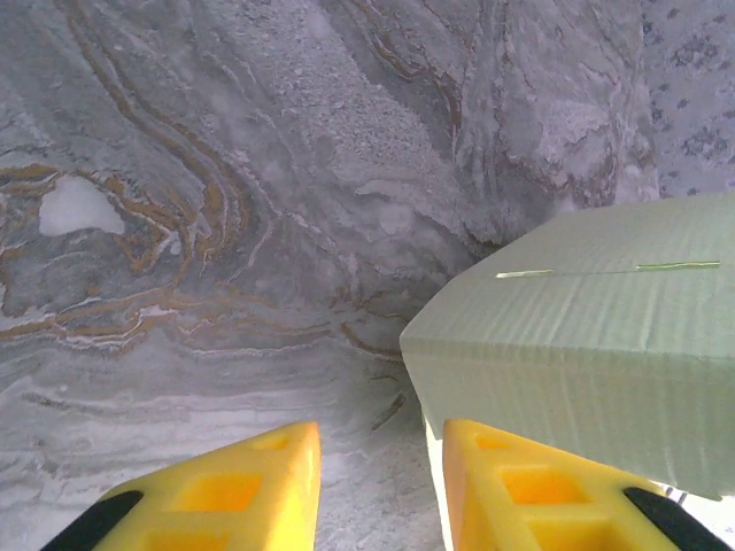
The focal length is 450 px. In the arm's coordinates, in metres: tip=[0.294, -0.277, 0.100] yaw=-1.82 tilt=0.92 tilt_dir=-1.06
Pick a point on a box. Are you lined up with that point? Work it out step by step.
Box: at (574, 333)
Where the gripper would land if it went straight down: (208, 402)
Offset right in the image ≈ 0.077 m
Offset up in the image ≈ 0.023 m
Image right, in the arm's axes = (cos(yaw), sin(yaw)) = (cos(-1.82), sin(-1.82)) = (-0.247, -0.969)
Image up, in the arm's axes = (-sin(yaw), cos(yaw)) = (0.969, -0.247)
Move = offset right × image right + offset up × image up = 0.077 × (-0.247, -0.969) + 0.023 × (0.969, -0.247) = (0.003, -0.080) m
Goal = tip + move = (0.294, -0.277) + (0.003, -0.080) = (0.297, -0.357) m
Distance to move = √(0.003² + (-0.080)²) = 0.080 m
Lined up (within 0.02 m)? 0.080 ≥ 0.02, so no
